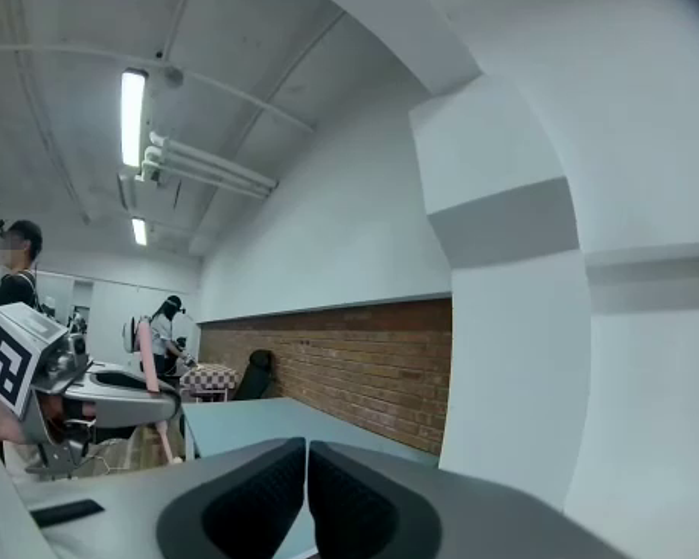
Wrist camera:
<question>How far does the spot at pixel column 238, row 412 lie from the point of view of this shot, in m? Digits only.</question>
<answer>1.08</answer>
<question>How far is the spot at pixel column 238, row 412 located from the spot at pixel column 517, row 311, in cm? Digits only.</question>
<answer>140</answer>
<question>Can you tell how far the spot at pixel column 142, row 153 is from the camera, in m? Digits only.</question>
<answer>1.60</answer>
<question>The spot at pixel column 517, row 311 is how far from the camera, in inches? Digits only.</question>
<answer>23</answer>
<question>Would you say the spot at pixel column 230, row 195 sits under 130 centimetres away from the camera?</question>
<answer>no</answer>
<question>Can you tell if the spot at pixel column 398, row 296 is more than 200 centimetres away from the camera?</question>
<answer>no</answer>
